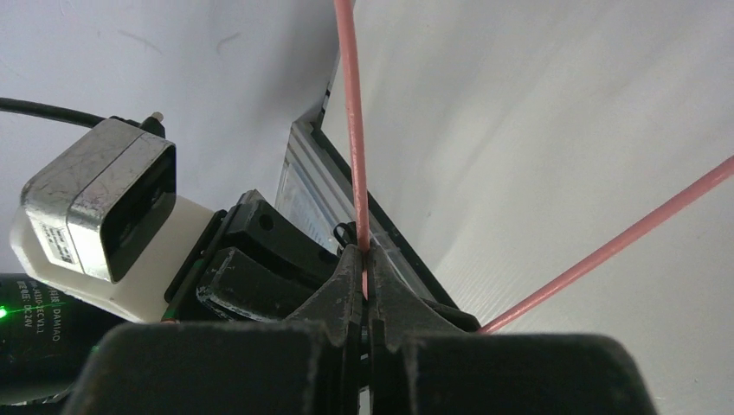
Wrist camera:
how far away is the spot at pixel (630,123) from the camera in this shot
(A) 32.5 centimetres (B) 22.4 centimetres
B
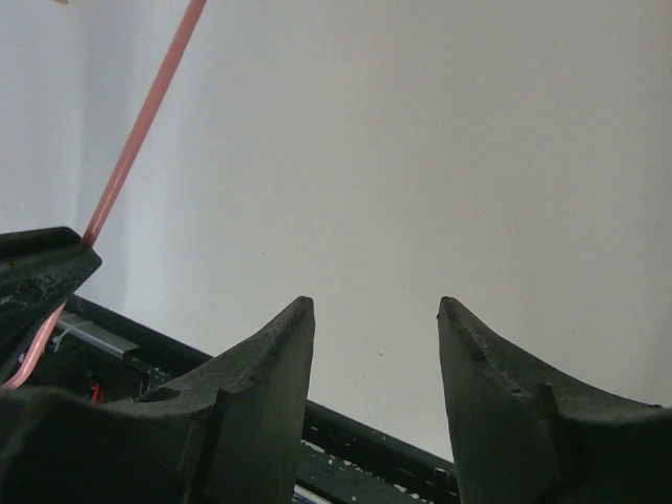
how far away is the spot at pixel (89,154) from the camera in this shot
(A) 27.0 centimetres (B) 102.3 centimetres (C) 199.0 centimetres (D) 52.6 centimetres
D
